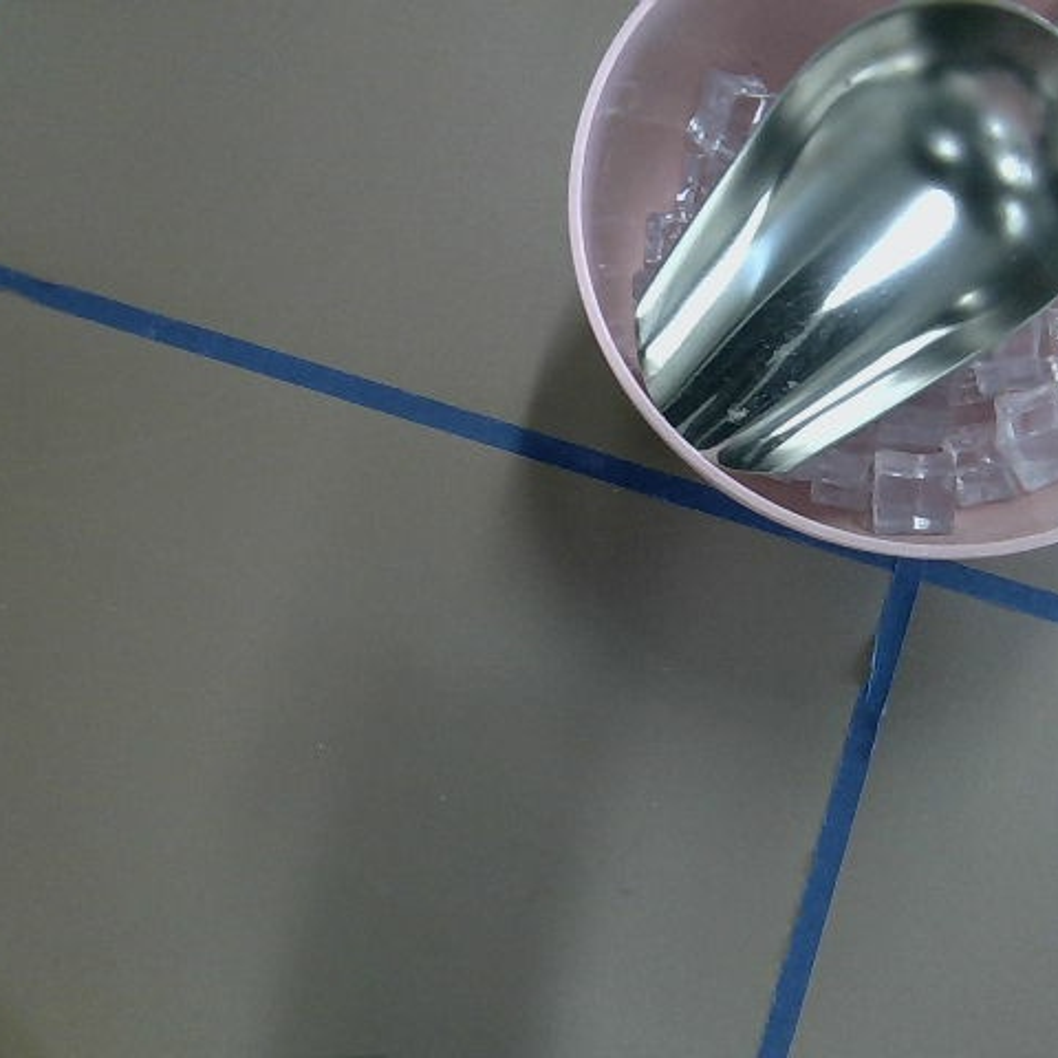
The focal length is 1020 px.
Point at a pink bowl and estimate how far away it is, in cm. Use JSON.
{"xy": [607, 221], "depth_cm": 31.8}
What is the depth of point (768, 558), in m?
0.37
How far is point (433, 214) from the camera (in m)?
0.38
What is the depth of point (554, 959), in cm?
34.7
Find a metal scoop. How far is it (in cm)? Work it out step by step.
Location: (898, 199)
Endpoints: (800, 74), (999, 338)
Apparent span = √((999 − 800)² + (338 − 74)²) = 331 px
True span ≈ 9.8 cm
Depth = focal length × true span ÷ apparent span = 1020 × 9.8 ÷ 331 = 30.2 cm
